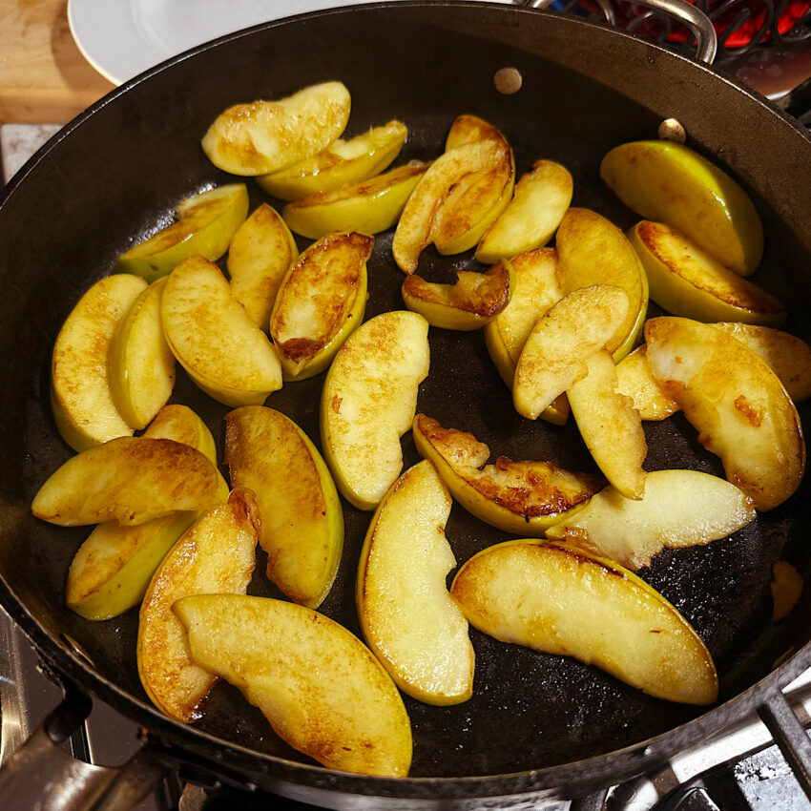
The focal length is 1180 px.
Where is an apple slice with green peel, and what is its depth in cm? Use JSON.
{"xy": [586, 616], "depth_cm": 31.1}
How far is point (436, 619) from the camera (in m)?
0.317
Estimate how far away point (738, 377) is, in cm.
34.4
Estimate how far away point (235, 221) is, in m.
0.385
